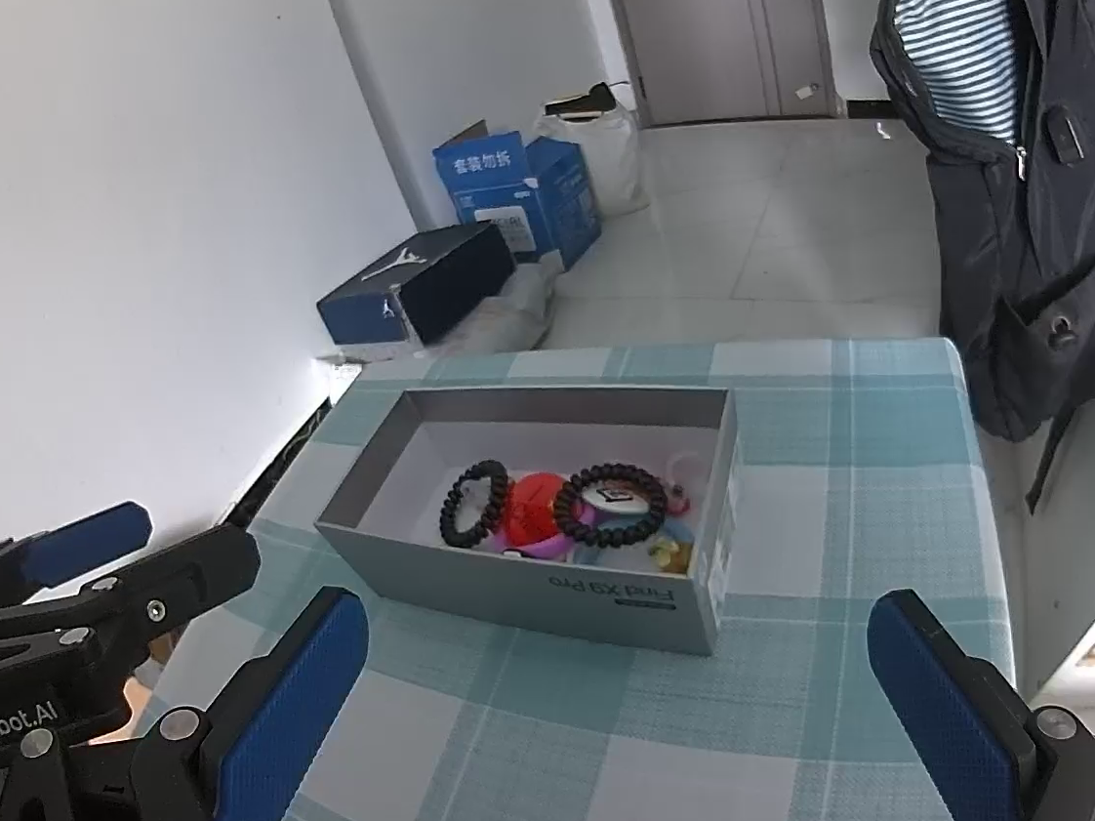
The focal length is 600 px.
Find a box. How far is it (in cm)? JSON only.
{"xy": [406, 544], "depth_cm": 22.8}
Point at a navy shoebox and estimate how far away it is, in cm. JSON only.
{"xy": [427, 284], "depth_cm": 104.2}
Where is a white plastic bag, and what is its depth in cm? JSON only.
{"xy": [612, 156], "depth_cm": 151.7}
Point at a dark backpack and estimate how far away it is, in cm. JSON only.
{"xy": [1007, 55], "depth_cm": 30.0}
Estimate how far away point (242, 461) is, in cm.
96.8
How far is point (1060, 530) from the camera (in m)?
0.50
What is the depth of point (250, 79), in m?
0.85
